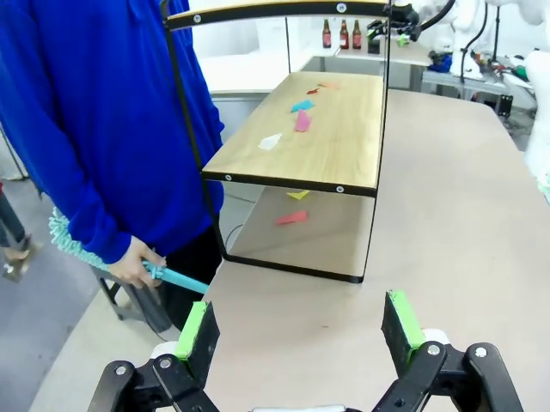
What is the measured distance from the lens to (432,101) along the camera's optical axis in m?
0.877

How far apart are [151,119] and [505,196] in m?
0.699

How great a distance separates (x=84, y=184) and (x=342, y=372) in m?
0.492

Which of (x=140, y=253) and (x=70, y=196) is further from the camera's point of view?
(x=140, y=253)

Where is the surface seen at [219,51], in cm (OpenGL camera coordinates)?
(-44.4, 119.9, -210.9)

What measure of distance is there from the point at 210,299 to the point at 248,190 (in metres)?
1.670

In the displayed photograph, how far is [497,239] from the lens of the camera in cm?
43.3

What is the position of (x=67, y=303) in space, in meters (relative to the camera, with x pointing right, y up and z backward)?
(-1.202, -0.525, -1.435)

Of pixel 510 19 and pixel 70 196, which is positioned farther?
pixel 510 19

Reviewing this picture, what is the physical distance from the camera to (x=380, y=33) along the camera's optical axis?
2.535 ft

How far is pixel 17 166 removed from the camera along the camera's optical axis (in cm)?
249.5

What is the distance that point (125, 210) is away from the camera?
55.5 cm

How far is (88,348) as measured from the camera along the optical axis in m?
1.246

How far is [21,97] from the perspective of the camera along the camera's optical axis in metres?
0.331

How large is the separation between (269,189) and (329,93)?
0.209 metres

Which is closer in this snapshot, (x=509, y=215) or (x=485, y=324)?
(x=485, y=324)

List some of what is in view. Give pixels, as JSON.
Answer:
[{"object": "teal duster", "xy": [69, 241]}]

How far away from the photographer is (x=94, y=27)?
36.4 centimetres
